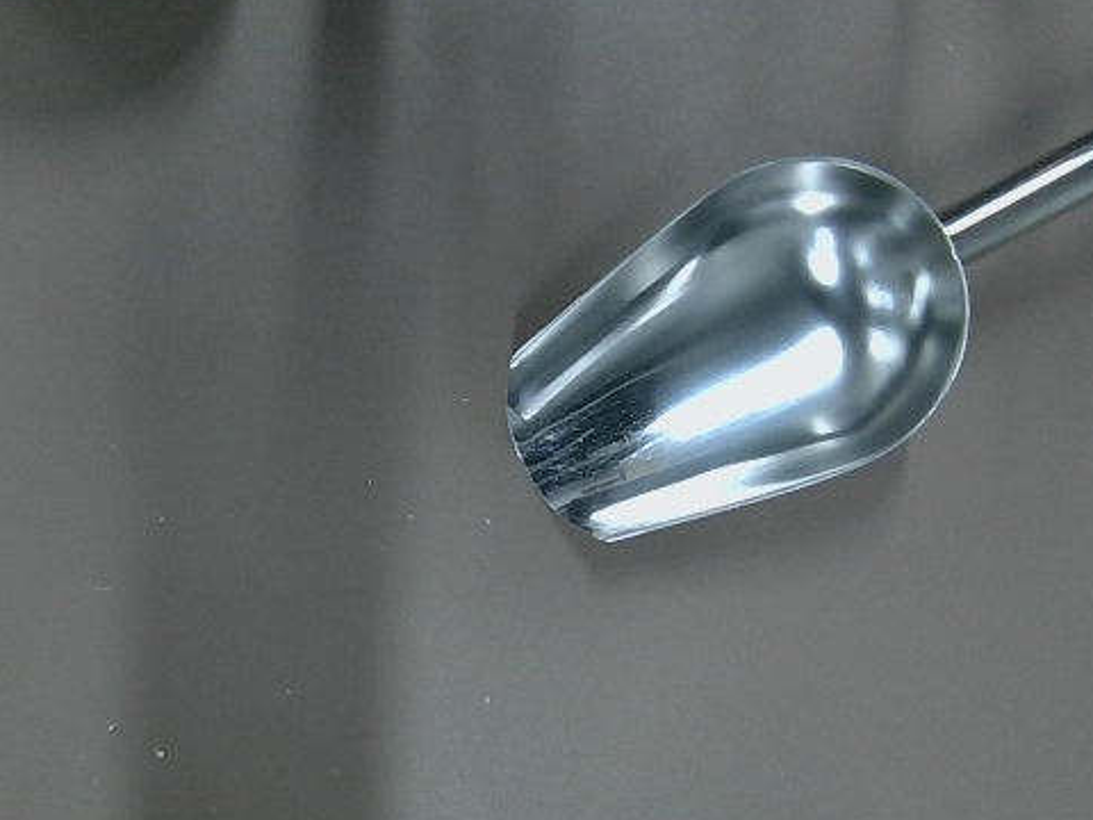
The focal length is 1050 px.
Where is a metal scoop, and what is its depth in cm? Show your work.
Position in the image: (748, 356)
Edge pixels: (841, 161), (930, 414)
Span in pixels = √((930 - 841)² + (414 - 161)²) = 268 px
Real span ≈ 8.3 cm
Depth = focal length × real span / span in pixels = 1050 × 8.3 / 268 = 32.5 cm
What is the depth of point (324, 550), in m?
0.375
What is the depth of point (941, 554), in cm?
37.2
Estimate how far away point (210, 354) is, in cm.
37.2
